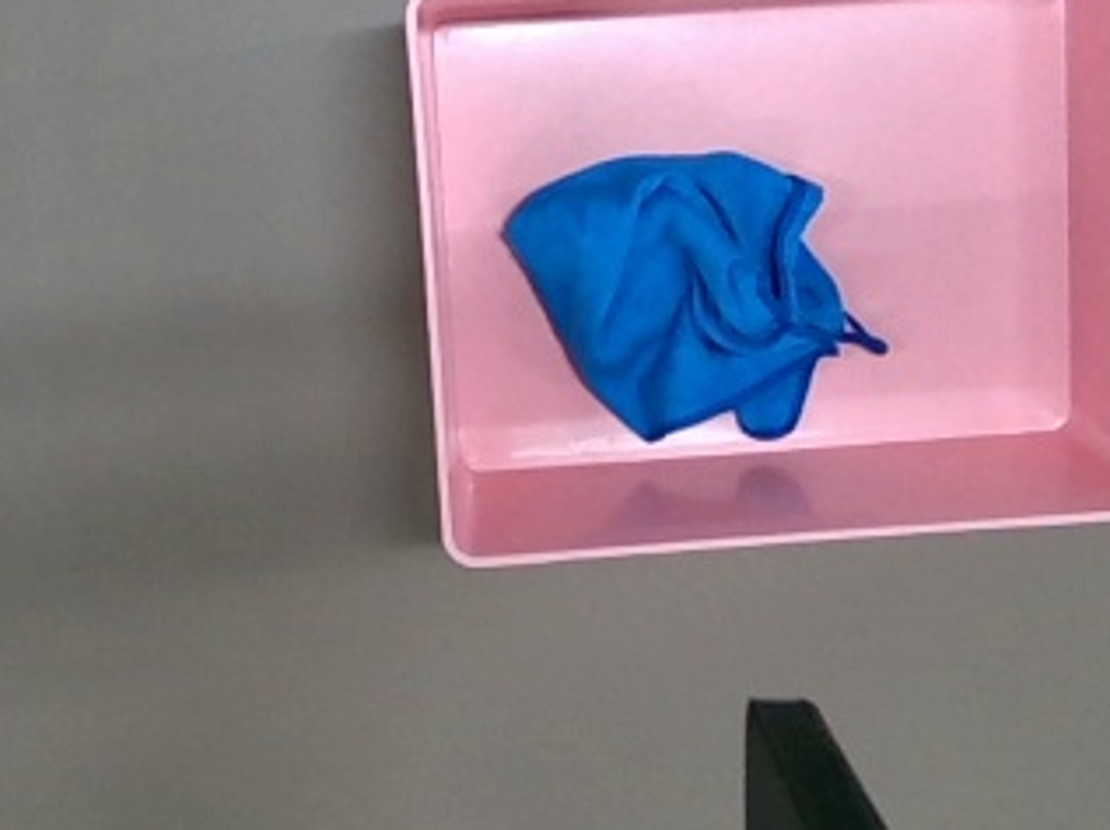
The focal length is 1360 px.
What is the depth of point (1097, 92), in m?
0.617
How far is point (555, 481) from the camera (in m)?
0.644
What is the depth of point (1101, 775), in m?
0.687
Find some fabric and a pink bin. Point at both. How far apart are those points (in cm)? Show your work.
Fabric: at (681, 285), depth ≈ 61.6 cm
Pink bin: at (810, 520), depth ≈ 59.2 cm
Gap across the image ≈ 11.5 cm
Depth gap = 61.6 − 59.2 = 2.4 cm
Distance = √(gap across the image² + depth gap²) = √(11.5² + 2.4²) = 11.7 cm
